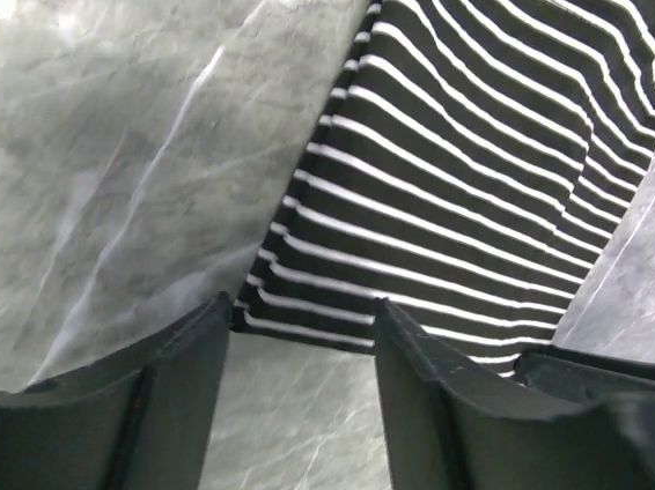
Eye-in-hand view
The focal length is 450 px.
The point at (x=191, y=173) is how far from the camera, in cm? 13cm.
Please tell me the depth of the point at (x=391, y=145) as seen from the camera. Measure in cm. 16cm.
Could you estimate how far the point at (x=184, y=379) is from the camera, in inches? 4in.
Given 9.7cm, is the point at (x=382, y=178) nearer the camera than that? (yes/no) No.
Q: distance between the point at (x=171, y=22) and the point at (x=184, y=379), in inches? 4in.
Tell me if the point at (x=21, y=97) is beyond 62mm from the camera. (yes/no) Yes.
